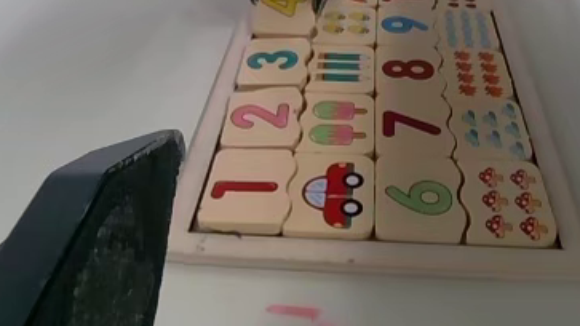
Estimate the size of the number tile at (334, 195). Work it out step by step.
Real size ~ 2.7 cm
Edges: (289, 194), (372, 197)
Size in the image = sqrt((372 - 289)**2 + (197 - 194)**2) = 83 px
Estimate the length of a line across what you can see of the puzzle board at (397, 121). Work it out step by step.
Real size ~ 13.0 cm
Edges: (204, 113), (547, 128)
Size in the image = sqrt((547 - 204)**2 + (128 - 113)**2) = 343 px
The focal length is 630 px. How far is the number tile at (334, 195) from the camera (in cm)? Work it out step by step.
Depth = focal length * real size / size in the image = 630 * 2.7 / 83 = 20.5 cm
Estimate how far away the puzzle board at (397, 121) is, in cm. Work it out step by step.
Depth = focal length * real size / size in the image = 630 * 13.0 / 343 = 23.9 cm
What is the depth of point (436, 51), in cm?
27.6
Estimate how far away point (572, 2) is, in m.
0.326
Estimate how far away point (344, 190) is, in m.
0.205
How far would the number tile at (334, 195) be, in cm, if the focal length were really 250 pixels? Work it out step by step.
Depth = focal length * real size / size in the image = 250 * 2.7 / 83 = 8.1 cm
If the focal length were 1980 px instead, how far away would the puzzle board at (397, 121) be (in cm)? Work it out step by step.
Depth = focal length * real size / size in the image = 1980 * 13.0 / 343 = 75.0 cm
